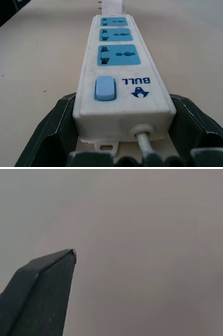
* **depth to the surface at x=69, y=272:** 10.1 centimetres.
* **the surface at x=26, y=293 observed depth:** 7.2 centimetres.
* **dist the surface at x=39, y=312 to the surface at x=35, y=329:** 0.4 centimetres.
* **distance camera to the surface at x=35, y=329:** 7.3 centimetres.
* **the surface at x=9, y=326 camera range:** 6.4 centimetres.
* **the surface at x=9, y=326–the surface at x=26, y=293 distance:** 0.9 centimetres.
